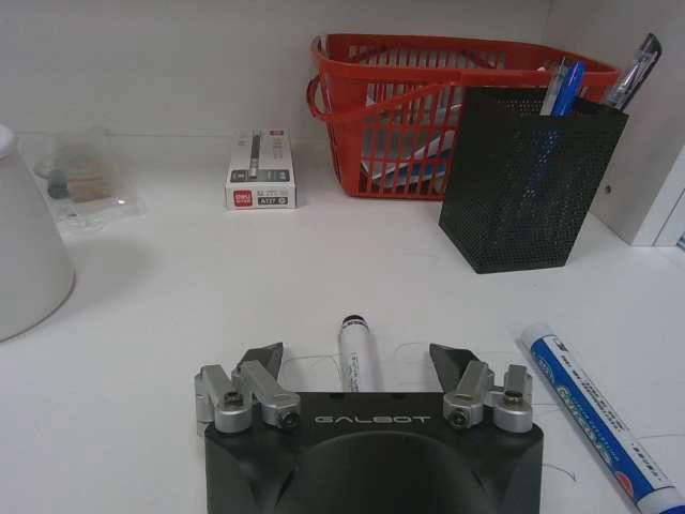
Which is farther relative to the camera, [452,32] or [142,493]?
[452,32]

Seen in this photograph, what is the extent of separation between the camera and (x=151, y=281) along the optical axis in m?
0.271

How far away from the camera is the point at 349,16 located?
43.3cm

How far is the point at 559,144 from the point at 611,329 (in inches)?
4.57

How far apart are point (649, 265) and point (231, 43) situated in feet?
1.431

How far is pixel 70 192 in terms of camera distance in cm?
34.5

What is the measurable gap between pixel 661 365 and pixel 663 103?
0.196 meters

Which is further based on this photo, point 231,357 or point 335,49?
point 335,49

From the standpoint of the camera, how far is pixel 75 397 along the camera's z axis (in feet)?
0.643

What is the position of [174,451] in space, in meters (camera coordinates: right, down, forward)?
(-0.068, 0.080, 0.175)

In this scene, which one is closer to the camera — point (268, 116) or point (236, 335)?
point (236, 335)

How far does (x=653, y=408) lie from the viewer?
0.678 ft

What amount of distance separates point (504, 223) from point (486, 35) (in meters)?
0.286

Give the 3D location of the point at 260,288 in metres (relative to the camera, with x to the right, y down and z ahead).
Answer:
(-0.050, 0.018, 0.269)

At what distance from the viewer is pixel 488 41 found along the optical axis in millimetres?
443

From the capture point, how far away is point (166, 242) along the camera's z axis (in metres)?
0.309

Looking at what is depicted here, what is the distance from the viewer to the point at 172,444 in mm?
178

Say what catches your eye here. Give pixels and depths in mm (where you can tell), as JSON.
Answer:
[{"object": "black mesh pen holder", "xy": [530, 182]}, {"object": "white desk", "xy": [213, 288], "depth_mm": 267}, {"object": "white marker pen", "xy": [358, 357], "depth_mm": 209}]
